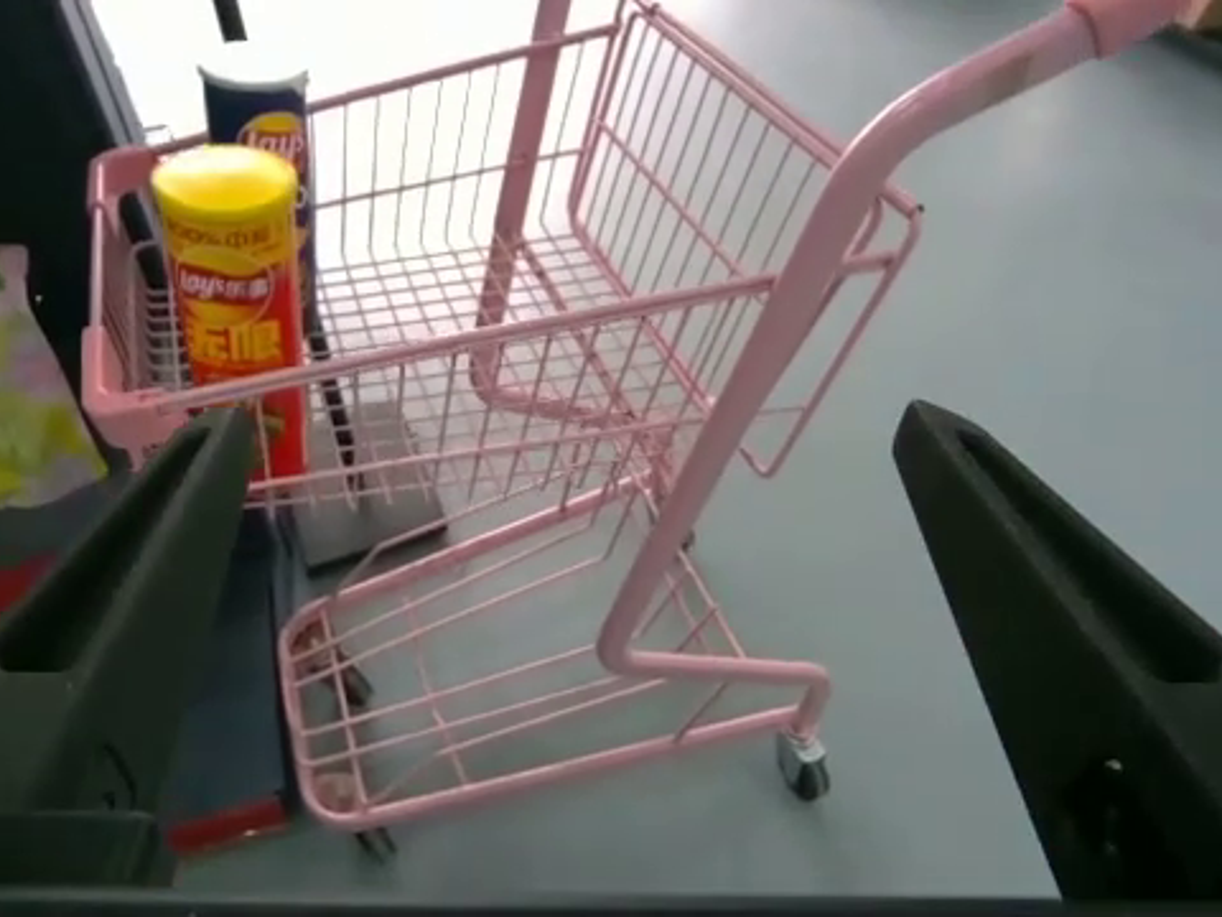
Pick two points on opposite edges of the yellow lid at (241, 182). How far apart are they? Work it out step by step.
Physical size ≈ 6.8 cm
Endpoints: (151, 182), (296, 182)
Size in the image = 296 - 151 = 145 px
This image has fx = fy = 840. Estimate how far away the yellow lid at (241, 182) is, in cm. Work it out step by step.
Depth = focal length × physical size / size in the image = 840 × 6.8 / 145 = 39.4 cm
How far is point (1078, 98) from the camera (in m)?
2.19
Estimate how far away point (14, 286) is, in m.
0.57
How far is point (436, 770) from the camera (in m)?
1.01
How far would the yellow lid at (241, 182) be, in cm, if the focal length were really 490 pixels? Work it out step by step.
Depth = focal length × physical size / size in the image = 490 × 6.8 / 145 = 23.0 cm
